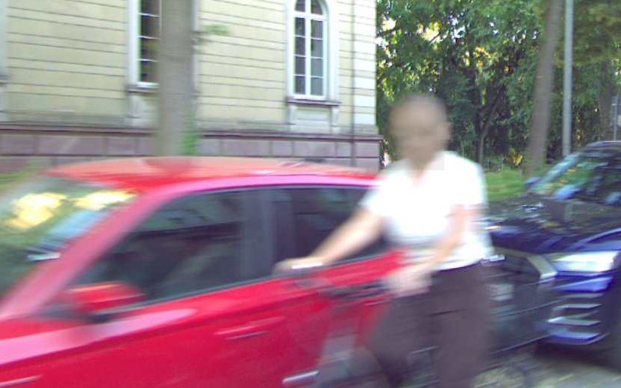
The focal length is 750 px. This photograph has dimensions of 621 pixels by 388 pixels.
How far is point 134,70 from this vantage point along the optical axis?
22552 millimetres

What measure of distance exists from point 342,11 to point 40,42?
9.80 m

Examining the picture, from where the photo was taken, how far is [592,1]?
55.7 feet

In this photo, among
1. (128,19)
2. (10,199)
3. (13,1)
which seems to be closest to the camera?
(10,199)

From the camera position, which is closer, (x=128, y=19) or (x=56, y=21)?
(x=56, y=21)

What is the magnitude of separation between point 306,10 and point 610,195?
18.2 meters

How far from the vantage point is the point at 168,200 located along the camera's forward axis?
3.29 metres

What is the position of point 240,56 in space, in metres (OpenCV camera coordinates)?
(-2.02, -3.87, 21.75)

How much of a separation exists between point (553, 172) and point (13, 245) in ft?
17.3

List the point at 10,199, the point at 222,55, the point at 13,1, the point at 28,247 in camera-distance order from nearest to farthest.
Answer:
the point at 28,247
the point at 10,199
the point at 13,1
the point at 222,55

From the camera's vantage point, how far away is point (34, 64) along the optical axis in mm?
18216

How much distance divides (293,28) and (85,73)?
6.75 meters

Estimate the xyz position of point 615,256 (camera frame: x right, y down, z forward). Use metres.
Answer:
(2.14, 0.42, 5.14)

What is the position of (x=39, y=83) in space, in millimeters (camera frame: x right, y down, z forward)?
(-6527, -2596, 18295)

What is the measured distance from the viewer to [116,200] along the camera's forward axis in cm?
317

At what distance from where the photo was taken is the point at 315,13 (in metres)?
23.6

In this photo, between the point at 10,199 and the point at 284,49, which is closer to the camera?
the point at 10,199

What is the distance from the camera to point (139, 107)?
19781 millimetres

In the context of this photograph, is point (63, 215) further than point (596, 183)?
No

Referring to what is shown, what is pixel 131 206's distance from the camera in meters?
3.12

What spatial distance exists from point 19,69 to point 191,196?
53.4 feet

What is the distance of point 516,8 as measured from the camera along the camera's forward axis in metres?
33.4

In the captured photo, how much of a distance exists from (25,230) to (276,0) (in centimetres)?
2018
